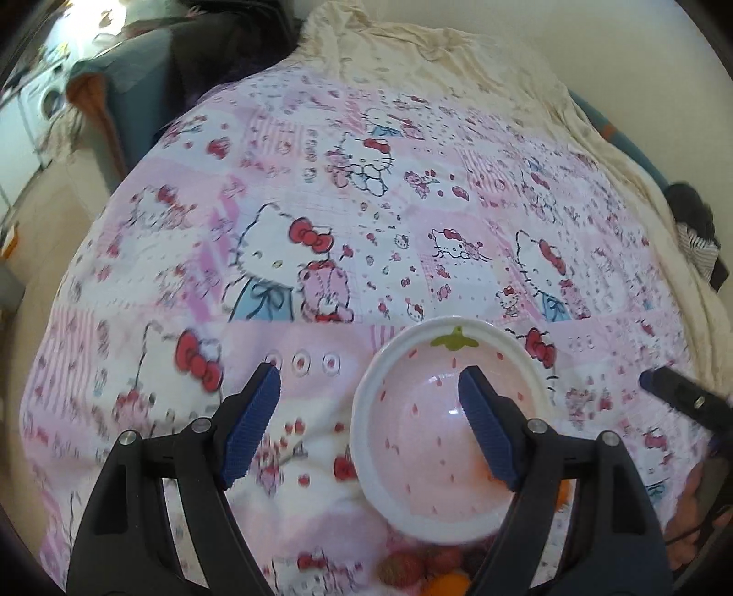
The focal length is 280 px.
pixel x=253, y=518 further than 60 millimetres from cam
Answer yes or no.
Yes
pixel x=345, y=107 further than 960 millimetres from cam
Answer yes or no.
No
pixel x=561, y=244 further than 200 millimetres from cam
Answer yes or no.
Yes
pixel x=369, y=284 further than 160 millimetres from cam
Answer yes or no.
Yes
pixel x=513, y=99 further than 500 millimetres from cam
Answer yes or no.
Yes
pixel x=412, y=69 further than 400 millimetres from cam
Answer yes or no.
Yes
